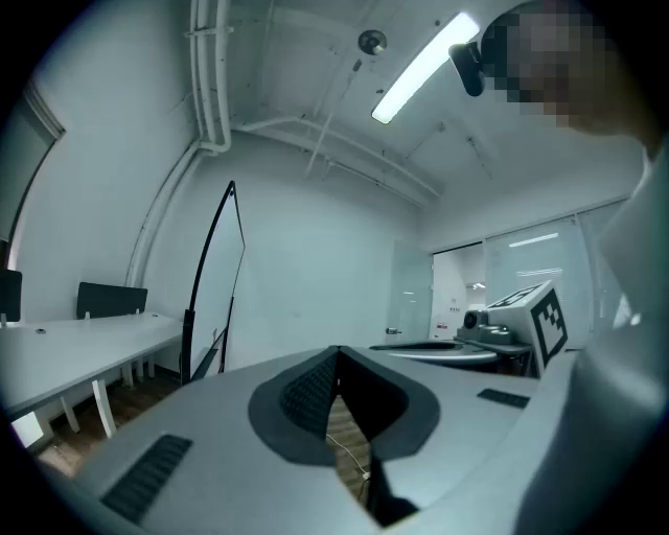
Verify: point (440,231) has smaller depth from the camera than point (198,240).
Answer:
no
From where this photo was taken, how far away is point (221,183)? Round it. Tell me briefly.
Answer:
Estimated at 1.6 m.
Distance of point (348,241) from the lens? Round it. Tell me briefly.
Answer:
2.1 m, roughly.
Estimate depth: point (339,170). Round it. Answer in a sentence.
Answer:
Its depth is about 2.2 m.
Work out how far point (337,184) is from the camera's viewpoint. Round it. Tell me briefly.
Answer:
2.2 m from the camera.
